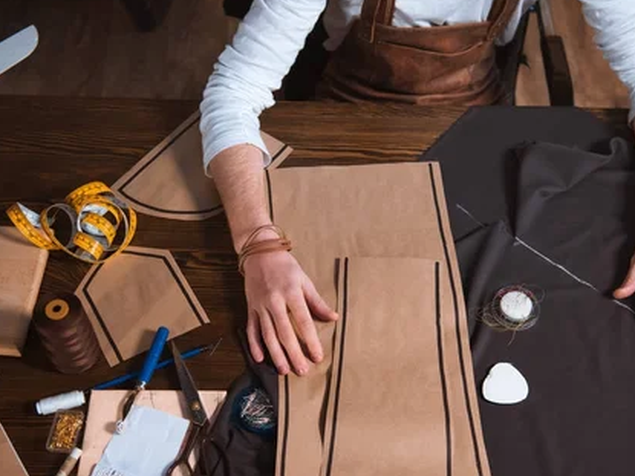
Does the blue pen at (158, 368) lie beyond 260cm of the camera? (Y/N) N.
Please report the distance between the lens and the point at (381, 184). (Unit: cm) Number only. 127.0
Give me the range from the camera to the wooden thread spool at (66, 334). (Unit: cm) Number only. 107.7
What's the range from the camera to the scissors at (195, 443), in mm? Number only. 1106
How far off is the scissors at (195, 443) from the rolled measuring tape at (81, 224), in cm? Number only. 32.8
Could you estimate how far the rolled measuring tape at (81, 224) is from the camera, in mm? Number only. 1206
